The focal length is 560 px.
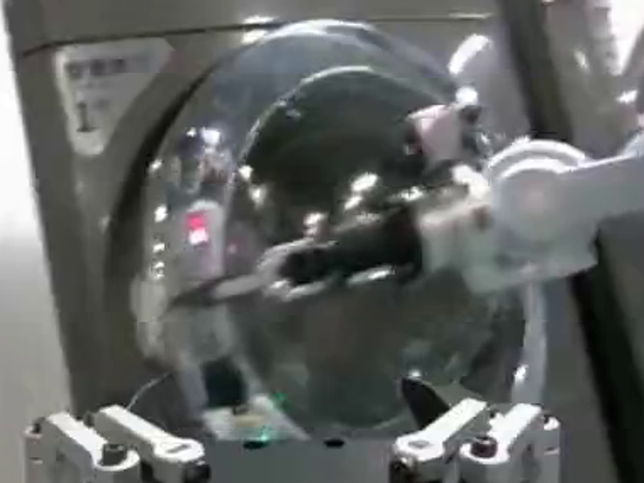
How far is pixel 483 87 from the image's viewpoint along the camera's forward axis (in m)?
0.819

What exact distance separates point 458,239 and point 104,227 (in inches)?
14.07

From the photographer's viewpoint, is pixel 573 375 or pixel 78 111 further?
pixel 573 375

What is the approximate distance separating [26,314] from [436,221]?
1.132 m

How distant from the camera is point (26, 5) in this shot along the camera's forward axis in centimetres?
59.0

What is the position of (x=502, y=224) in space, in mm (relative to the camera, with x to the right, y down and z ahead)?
(133, -12, 434)

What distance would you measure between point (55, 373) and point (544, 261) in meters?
1.166

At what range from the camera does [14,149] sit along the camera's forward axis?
128.0 centimetres

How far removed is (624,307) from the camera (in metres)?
0.850

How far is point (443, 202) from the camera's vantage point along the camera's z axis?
43.8cm

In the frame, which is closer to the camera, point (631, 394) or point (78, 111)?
point (78, 111)

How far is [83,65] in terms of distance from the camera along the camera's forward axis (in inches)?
23.18

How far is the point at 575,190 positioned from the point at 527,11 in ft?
1.893

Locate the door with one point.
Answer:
(344,283)

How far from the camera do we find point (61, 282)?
56.0cm

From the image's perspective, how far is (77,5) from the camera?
1.959ft

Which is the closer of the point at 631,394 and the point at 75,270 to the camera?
the point at 75,270

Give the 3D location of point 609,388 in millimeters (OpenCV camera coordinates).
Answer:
(419, 218, 862)
